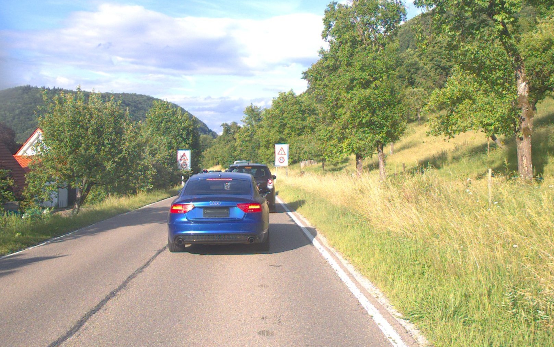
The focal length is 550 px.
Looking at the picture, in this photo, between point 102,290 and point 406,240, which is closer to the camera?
point 102,290

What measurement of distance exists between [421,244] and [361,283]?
150 cm

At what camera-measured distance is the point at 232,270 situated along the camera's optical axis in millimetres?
8414

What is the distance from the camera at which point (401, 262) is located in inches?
307

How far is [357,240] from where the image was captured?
1026 cm

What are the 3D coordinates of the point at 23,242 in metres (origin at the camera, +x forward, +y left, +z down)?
(11.89, 5.46, 1.42)

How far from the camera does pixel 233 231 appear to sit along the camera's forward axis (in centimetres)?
903

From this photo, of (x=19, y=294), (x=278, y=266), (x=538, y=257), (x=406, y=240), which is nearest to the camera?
(x=538, y=257)

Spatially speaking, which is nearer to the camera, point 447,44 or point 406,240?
point 406,240

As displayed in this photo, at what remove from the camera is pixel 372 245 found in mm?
9550

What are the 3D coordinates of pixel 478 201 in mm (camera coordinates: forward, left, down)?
(9653, -3484, 464)

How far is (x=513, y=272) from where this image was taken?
620 cm

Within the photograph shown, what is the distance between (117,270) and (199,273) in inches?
53.1

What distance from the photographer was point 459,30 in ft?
43.8

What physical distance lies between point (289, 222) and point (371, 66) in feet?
37.6

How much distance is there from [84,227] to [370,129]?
46.9ft

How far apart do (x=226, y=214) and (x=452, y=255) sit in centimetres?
368

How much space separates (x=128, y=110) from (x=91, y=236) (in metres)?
19.5

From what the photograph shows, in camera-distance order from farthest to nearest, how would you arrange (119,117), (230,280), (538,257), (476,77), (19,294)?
(119,117) → (476,77) → (230,280) → (19,294) → (538,257)

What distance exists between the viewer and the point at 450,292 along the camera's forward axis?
6.54 meters

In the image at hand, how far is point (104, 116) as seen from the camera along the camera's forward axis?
28.6 m

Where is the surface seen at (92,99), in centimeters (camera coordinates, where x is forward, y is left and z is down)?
(2991, 1005, -384)

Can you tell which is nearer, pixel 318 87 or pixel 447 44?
pixel 447 44
